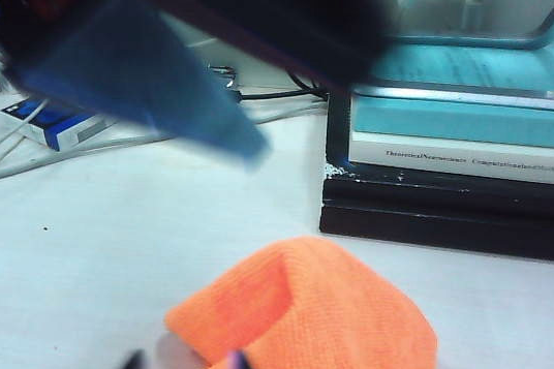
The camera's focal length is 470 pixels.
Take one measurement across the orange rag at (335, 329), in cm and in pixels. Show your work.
True size ≈ 14.6 cm
Edge pixels: (170, 329), (431, 329)
Apparent size = 431 - 170 = 261 px
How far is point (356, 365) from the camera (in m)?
0.177
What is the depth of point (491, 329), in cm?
30.9
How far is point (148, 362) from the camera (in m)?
0.291
